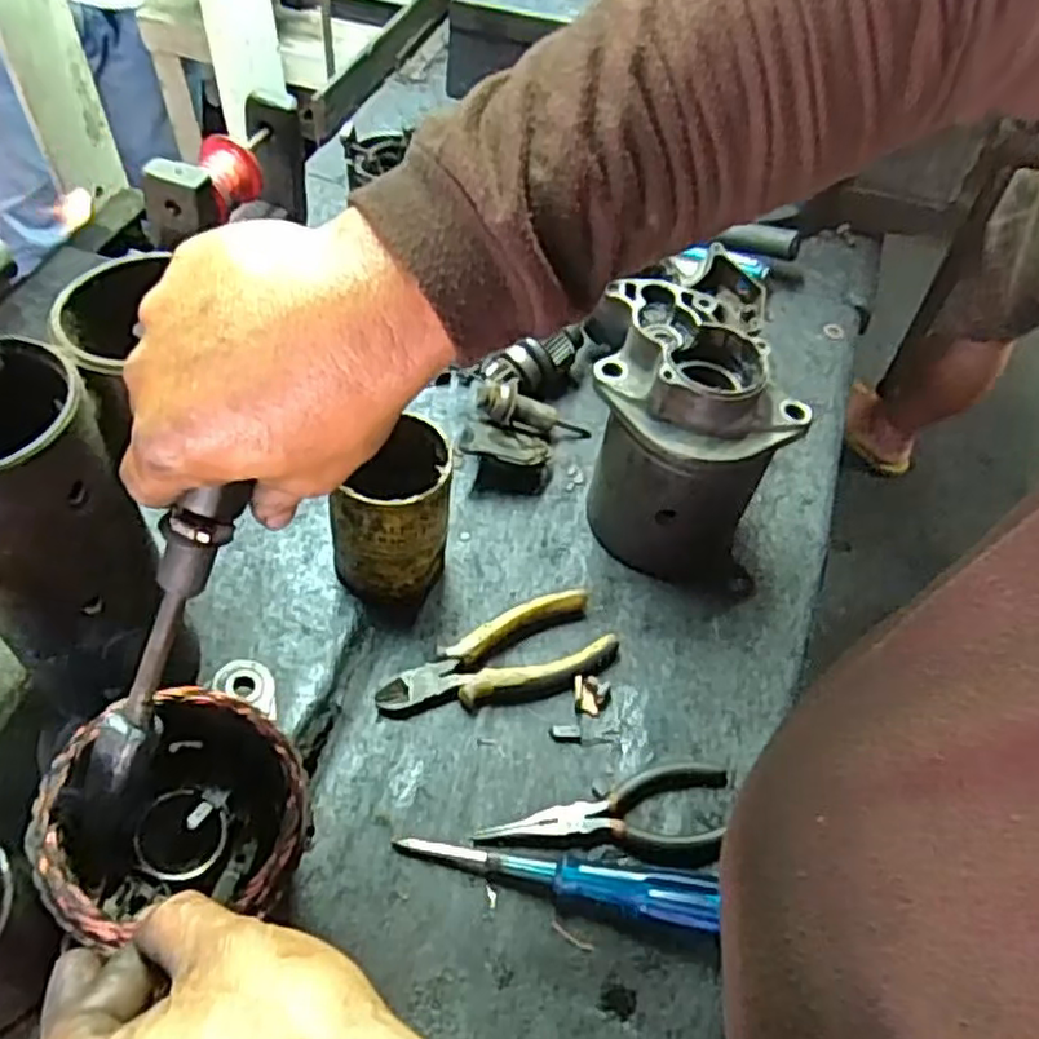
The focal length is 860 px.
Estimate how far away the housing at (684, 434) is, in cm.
57.9
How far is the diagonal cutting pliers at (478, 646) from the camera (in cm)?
55.9
